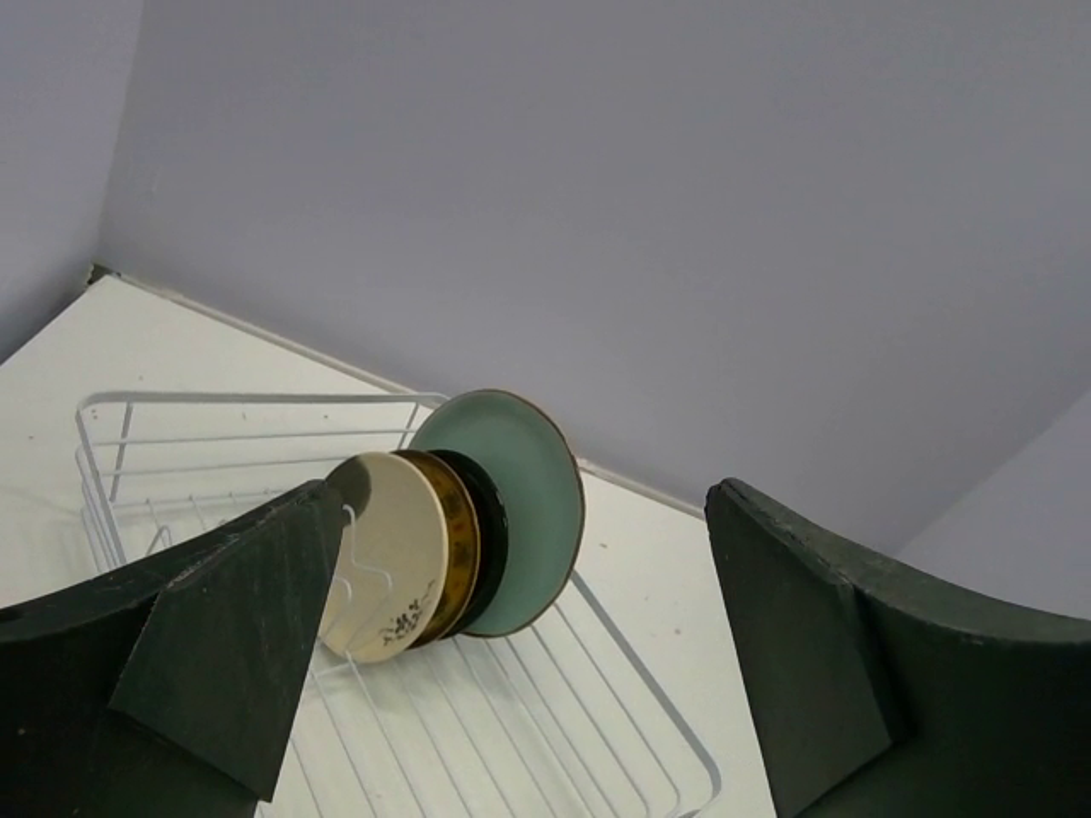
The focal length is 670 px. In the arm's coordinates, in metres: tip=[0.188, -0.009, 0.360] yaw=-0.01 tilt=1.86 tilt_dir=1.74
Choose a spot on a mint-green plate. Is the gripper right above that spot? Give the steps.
Mint-green plate: at (490, 425)
Where the gripper would land: below the picture
Offset right in the picture ≈ 0.059 m
Offset up in the picture ≈ 0.344 m
Picture right, in the arm's axes = (cos(yaw), sin(yaw)) = (cos(-0.01), sin(-0.01)) = (1.000, -0.010)
Picture up, in the arm's axes = (-sin(yaw), cos(yaw)) = (0.010, 1.000)
Move = offset right × picture right + offset up × picture up = 0.059 × (1.000, -0.010) + 0.344 × (0.010, 1.000) = (0.062, 0.343) m
Goal = tip + move = (0.188, -0.009) + (0.062, 0.343) = (0.250, 0.334) m
Distance to move = √(0.062² + 0.343²) = 0.349 m
Lined up (within 0.02 m)? 0.349 ≥ 0.02, so no
